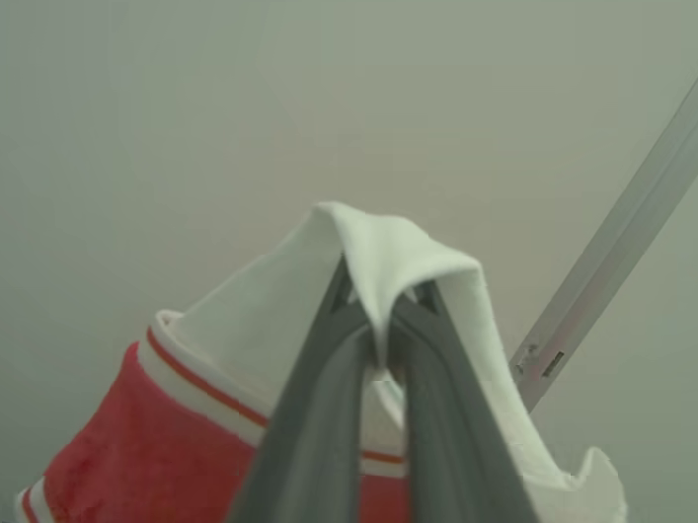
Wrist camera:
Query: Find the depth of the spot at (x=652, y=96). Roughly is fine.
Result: 33cm
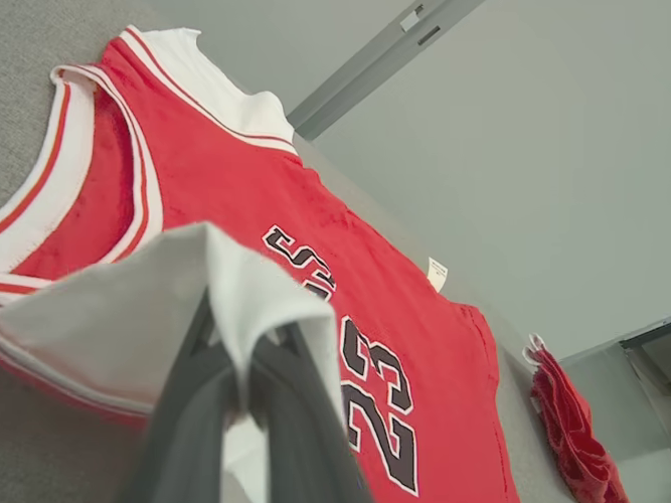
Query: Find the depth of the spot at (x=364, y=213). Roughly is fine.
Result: 47cm
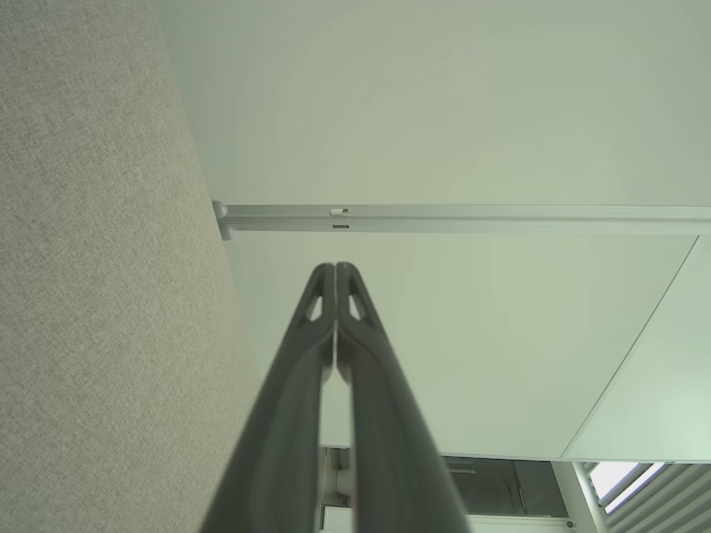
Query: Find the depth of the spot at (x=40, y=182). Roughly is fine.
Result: 17cm
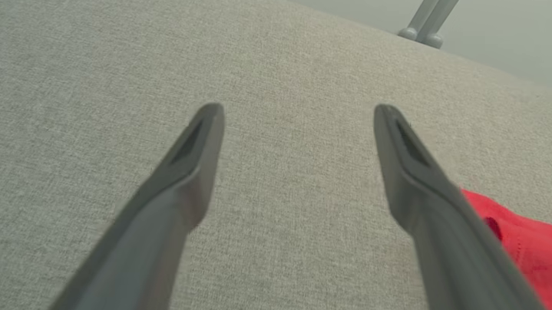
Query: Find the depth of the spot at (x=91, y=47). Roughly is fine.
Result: 28cm
